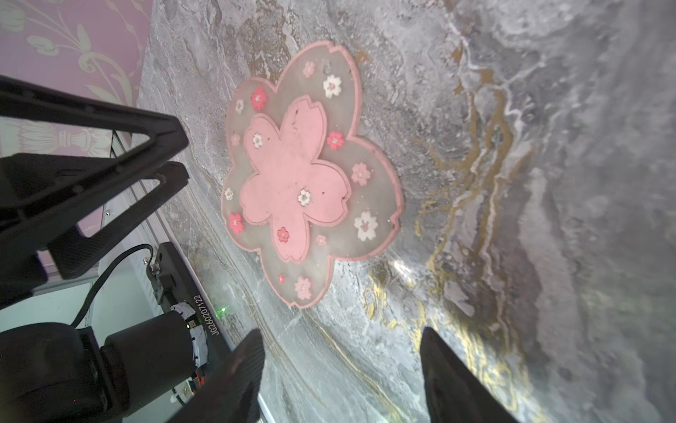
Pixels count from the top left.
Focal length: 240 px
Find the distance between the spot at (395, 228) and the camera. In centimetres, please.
12.0 centimetres.
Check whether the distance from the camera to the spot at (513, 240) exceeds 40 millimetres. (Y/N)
Y.
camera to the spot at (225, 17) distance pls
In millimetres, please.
183 millimetres.
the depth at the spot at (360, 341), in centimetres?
13.9 centimetres.
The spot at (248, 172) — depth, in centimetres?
18.1 centimetres.
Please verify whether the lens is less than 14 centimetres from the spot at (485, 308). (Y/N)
Y.
